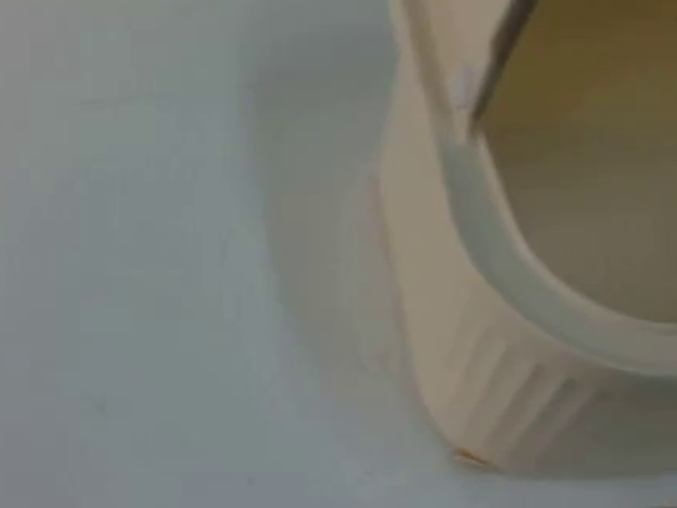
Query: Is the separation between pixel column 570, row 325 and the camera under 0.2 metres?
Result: No
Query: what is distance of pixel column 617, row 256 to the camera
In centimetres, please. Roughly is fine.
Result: 52 centimetres
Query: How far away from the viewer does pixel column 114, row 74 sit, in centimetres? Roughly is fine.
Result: 55 centimetres
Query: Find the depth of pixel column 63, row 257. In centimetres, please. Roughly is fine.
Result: 47 centimetres
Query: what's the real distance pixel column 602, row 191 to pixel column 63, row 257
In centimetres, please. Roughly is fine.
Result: 29 centimetres
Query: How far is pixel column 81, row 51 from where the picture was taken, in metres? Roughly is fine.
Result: 0.56 metres
